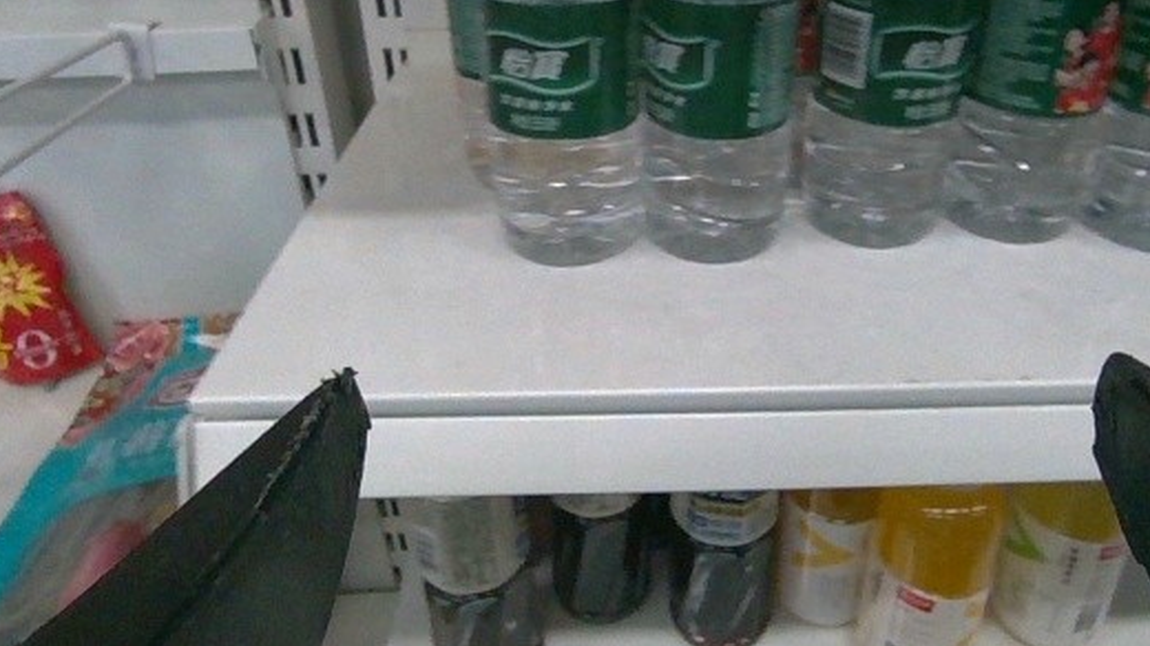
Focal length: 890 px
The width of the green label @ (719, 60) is 0.058 m.
